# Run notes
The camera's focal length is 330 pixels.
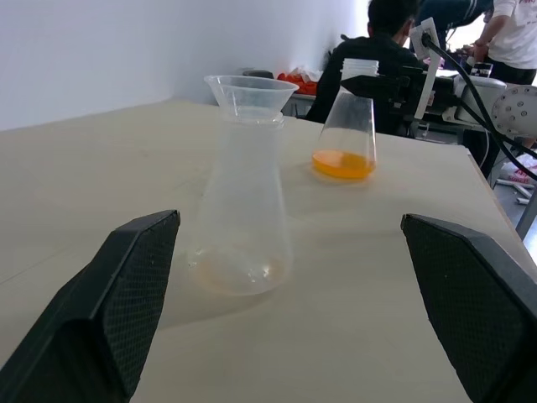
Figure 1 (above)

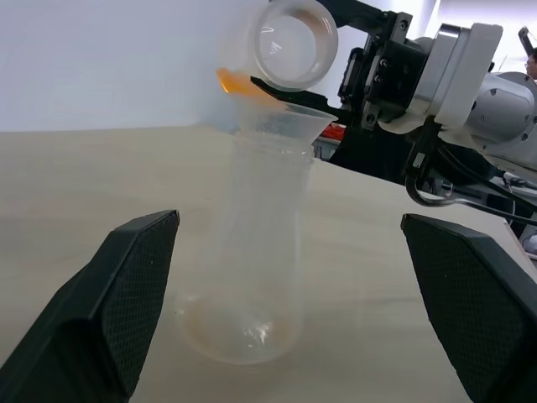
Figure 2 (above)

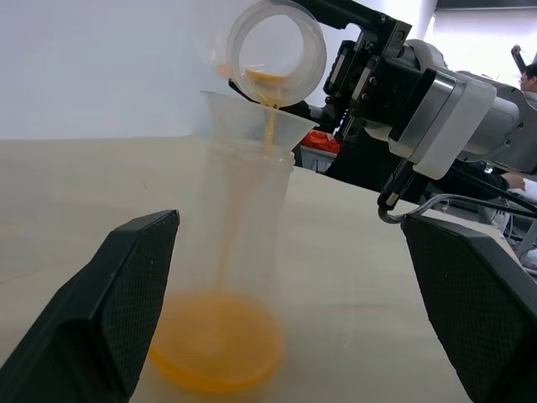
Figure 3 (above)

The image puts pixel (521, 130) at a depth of 7.9 inches.
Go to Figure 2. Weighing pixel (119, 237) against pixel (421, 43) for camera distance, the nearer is pixel (119, 237).
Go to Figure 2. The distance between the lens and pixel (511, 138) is 8.8 inches.
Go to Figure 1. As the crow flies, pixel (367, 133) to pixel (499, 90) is 5.6 inches.
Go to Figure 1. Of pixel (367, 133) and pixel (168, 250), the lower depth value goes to pixel (168, 250).
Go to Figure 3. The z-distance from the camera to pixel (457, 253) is 2.9 inches.
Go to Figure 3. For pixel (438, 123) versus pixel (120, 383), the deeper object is pixel (438, 123).
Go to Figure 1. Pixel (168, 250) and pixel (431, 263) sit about 2.8 inches from each other.
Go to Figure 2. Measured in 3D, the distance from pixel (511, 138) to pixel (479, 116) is 1.3 inches.
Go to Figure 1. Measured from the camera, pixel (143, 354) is 2.9 inches away.
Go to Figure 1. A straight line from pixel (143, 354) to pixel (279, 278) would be 7.0 inches long.
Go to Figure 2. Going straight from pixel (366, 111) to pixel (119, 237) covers 6.5 inches.
